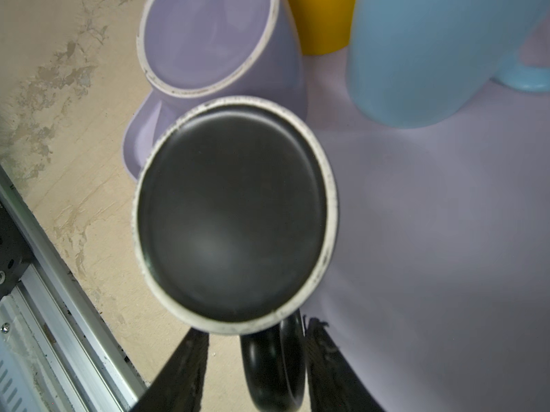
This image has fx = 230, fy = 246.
closer to camera: point (260, 187) or point (395, 160)? -> Point (260, 187).
Can you tell if point (500, 254) is more than 300 millimeters away from the camera? True or false? -> False.
Any idea how far point (283, 273) is from point (362, 156), in mm? A rough figure will do. -> 120 millimeters.
Checking: how far is point (83, 91) from my camera right now, in mm? A rough figure will do. -> 238 millimeters.
What distance is point (362, 156) from the camera at, in mm? A rough figure will do. -> 166 millimeters.
Not the pixel distance, the real one: how far is point (83, 91) from point (158, 237), in mm? A rough figure will do. -> 260 millimeters.
I'd like the distance from the camera to point (283, 273). In mm, please. A rough figure will do. -> 75 millimeters.
From where this photo was taken, how far away is point (158, 237), in mm? A rough figure will do. -> 86 millimeters.
